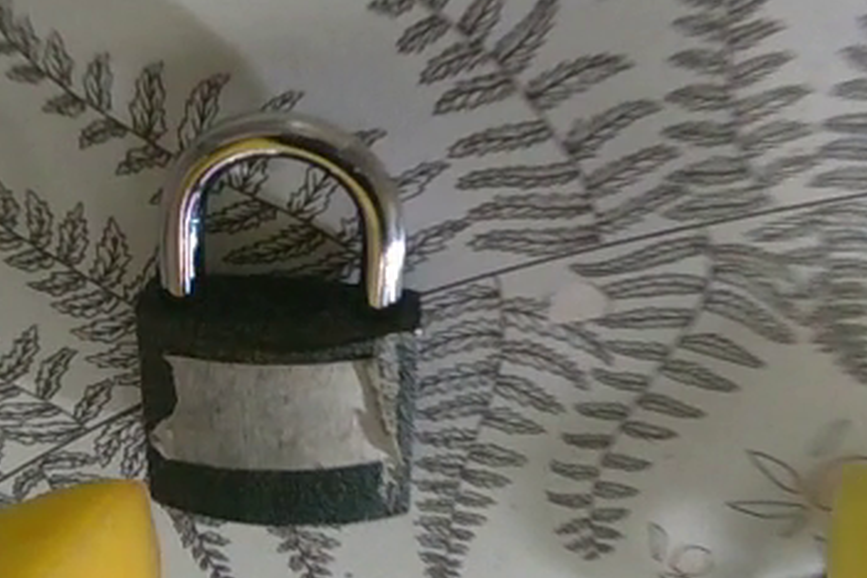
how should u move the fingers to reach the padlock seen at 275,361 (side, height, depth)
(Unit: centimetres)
left: 2.4 / up: 0.7 / forward: 1.6
